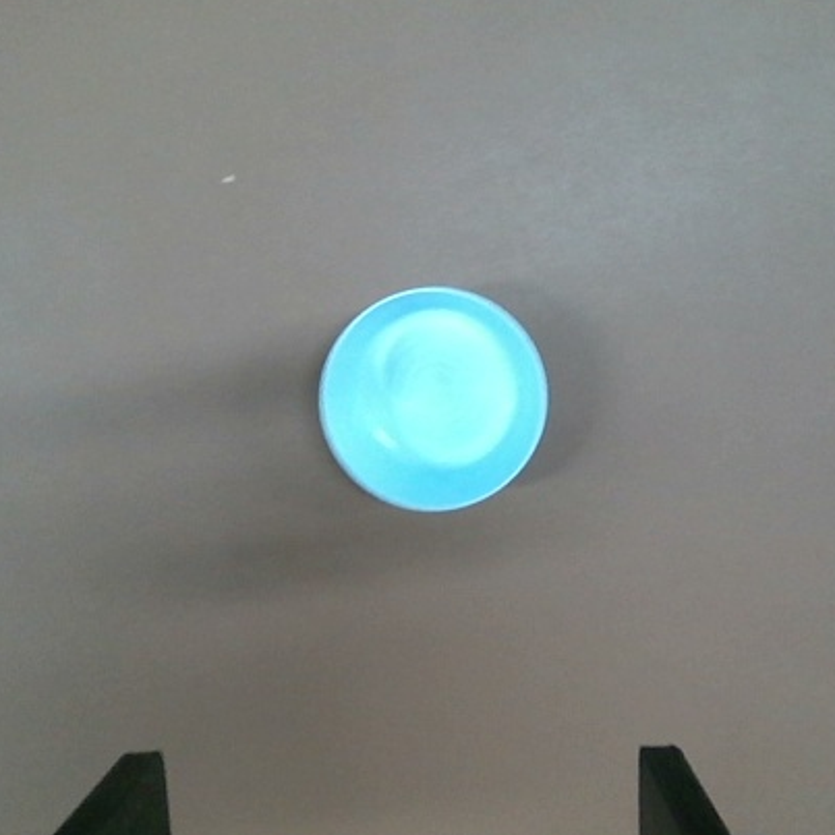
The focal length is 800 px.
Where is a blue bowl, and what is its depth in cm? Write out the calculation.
Pixel: (436, 398)
Opposite edges: (318, 398), (548, 398)
Apparent size = 548 - 318 = 230 px
True size: about 12.6 cm
Distance = focal length * true size / apparent size = 800 * 12.6 / 230 = 43.8 cm
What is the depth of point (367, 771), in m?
0.531
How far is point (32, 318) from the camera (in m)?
0.466
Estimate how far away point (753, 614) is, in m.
0.495
